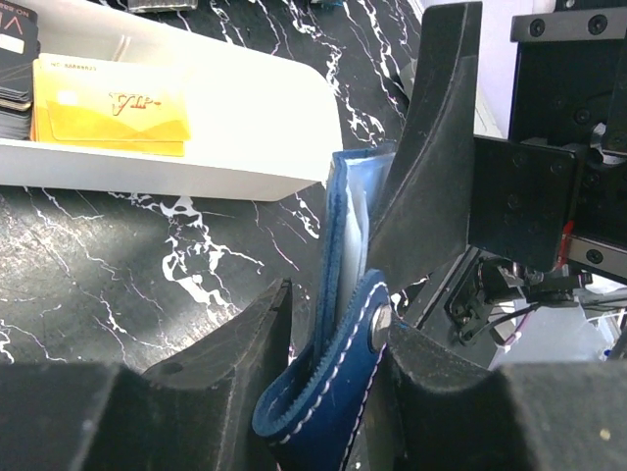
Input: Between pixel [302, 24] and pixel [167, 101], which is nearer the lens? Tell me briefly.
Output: Looks like pixel [167, 101].
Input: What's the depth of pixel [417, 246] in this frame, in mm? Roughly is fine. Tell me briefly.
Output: Close to 163mm.
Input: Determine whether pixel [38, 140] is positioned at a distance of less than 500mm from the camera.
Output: yes
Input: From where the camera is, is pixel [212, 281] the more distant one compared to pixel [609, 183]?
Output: yes
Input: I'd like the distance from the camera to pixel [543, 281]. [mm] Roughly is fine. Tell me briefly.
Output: Depth: 492mm.
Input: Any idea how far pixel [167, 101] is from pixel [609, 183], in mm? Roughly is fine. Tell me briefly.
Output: About 268mm.
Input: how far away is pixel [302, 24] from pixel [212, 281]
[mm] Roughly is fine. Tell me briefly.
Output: Somewhere around 316mm.
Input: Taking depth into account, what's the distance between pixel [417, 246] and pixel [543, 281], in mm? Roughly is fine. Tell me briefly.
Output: Just about 406mm.
